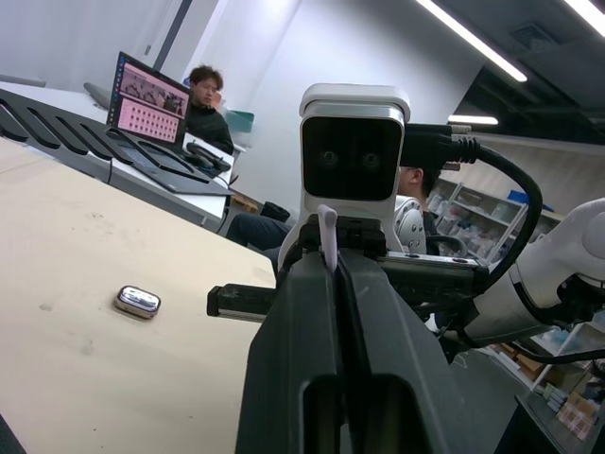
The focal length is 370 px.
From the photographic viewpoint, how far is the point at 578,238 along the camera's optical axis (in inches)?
9.69

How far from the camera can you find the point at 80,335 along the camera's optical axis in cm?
29.6

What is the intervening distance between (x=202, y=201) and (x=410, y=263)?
861 mm

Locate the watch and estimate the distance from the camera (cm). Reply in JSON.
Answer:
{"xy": [138, 301], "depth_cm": 35.7}

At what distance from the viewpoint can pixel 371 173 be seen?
164 millimetres

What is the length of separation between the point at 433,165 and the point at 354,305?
119 mm

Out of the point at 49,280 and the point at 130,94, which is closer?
the point at 49,280

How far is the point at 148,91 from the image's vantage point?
103.9 centimetres

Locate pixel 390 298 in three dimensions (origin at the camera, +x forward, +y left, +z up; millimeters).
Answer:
(72, -18, -14)

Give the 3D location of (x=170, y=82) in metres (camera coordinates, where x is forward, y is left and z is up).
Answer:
(1.118, 0.390, 0.438)

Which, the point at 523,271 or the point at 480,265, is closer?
the point at 480,265

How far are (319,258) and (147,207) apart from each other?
0.617 meters

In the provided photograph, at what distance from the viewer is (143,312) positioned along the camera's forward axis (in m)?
0.353

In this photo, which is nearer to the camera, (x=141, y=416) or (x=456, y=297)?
(x=456, y=297)

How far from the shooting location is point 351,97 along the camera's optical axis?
0.159 m

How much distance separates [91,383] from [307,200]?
0.694 feet

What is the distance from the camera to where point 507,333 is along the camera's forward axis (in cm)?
29.4

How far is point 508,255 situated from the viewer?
157 millimetres
